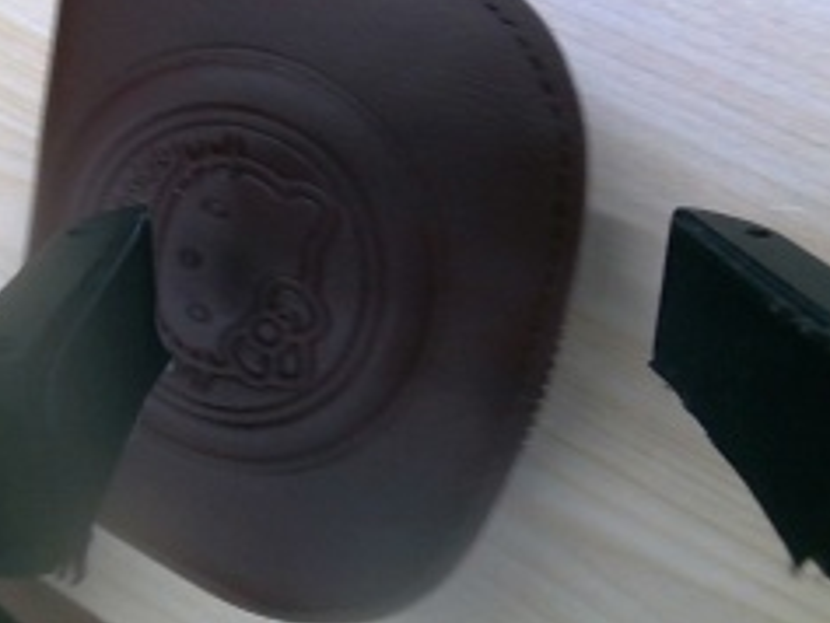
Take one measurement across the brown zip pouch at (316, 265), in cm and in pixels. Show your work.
Physical size ≈ 8.1 cm
Opposite edges: (37, 229), (565, 297)
Size in the image = √((565 - 37)² + (297 - 229)²) = 532 px
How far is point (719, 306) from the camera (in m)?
0.083
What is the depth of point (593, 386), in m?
0.129
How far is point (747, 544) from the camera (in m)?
0.125
